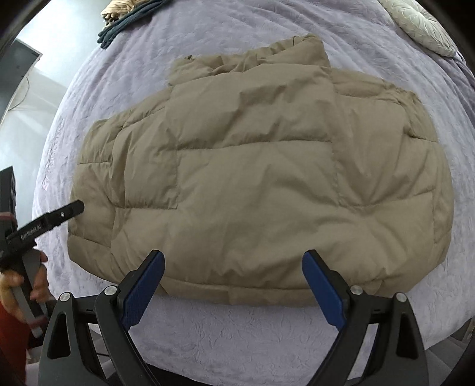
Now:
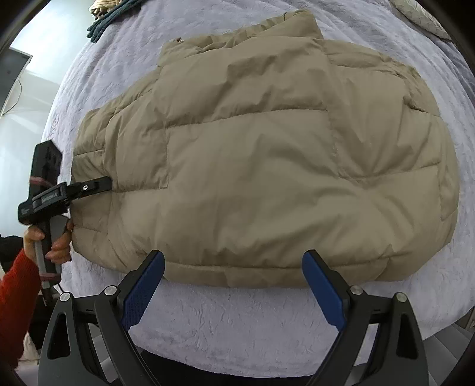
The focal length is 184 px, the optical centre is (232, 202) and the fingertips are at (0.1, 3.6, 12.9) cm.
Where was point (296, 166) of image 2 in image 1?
[300, 195]
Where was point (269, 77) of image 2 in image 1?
[278, 107]
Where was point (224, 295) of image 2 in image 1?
[224, 312]
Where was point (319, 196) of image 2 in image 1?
[320, 223]
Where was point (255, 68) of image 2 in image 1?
[265, 97]
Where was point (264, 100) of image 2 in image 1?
[273, 130]
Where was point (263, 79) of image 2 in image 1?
[273, 108]
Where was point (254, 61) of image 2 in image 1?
[265, 90]
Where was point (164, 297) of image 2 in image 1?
[166, 311]
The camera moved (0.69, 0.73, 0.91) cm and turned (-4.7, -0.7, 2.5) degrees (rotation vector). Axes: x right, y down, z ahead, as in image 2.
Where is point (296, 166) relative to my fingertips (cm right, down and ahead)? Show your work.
Match in image 1: (300, 195)
Lens distortion: too large to triangulate
Estimated depth ≈ 11.6 cm
Right of the camera ≈ 4.3 cm
Down from the camera ≈ -2.4 cm
From the fingertips = (right, down, depth) - fingertips = (4.3, -2.4, 11.6) - (0.1, 3.6, 12.9) = (4.2, -6.0, -1.3) cm
Between the fingers? no
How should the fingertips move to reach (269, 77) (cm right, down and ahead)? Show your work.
Match in image 1: (278, 107)
Lens distortion: too large to triangulate
Estimated depth ≈ 11.3 cm
Right of the camera ≈ 2.8 cm
Down from the camera ≈ -9.4 cm
From the fingertips = (right, down, depth) - fingertips = (2.8, -9.4, 11.3) - (0.1, 3.6, 12.9) = (2.7, -13.0, -1.6) cm
Between the fingers? no
